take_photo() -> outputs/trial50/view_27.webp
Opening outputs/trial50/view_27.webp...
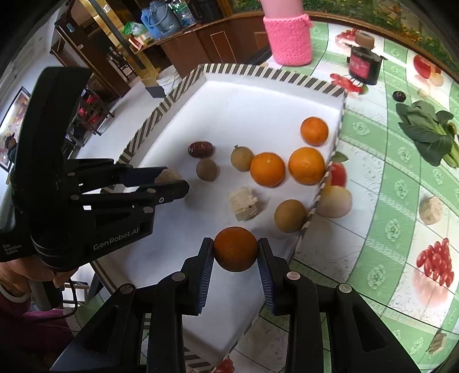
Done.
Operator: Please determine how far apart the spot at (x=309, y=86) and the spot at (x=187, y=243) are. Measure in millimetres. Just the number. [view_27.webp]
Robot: 232
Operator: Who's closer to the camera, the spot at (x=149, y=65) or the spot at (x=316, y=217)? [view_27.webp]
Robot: spot at (x=316, y=217)
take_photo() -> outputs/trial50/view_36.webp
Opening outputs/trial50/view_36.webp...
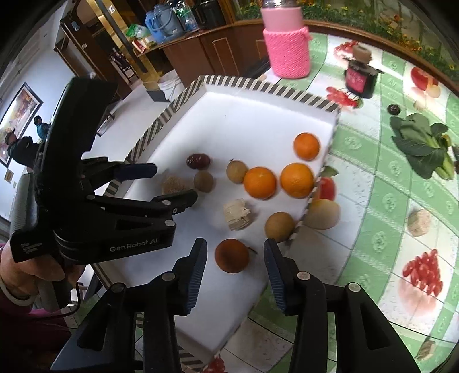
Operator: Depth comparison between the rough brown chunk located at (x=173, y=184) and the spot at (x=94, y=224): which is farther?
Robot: rough brown chunk located at (x=173, y=184)
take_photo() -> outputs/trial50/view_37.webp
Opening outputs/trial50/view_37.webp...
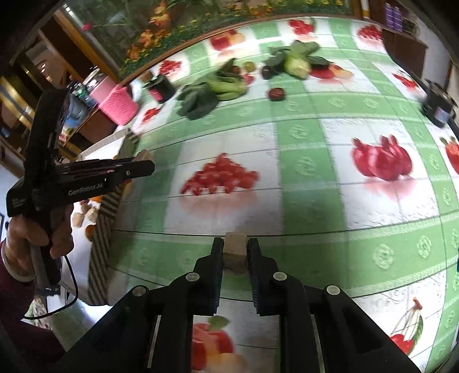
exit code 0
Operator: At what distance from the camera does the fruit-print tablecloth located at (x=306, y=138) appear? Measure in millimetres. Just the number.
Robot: 182
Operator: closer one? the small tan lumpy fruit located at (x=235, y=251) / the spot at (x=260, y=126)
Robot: small tan lumpy fruit located at (x=235, y=251)
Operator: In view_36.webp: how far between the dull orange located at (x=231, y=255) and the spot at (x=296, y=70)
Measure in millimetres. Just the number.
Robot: 312
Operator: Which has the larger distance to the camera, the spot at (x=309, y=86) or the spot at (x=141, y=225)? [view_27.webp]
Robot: spot at (x=309, y=86)
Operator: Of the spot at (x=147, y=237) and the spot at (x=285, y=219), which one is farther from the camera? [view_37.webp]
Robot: spot at (x=147, y=237)
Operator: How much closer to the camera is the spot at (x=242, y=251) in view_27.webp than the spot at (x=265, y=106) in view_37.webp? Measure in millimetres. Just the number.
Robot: 115
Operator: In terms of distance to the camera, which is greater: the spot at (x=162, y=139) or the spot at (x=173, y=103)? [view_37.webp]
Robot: spot at (x=173, y=103)
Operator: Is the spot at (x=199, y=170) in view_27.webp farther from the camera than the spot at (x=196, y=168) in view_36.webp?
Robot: No.
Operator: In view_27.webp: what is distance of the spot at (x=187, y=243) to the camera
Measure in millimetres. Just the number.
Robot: 168
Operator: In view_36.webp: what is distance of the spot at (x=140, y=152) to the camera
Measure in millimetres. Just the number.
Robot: 218
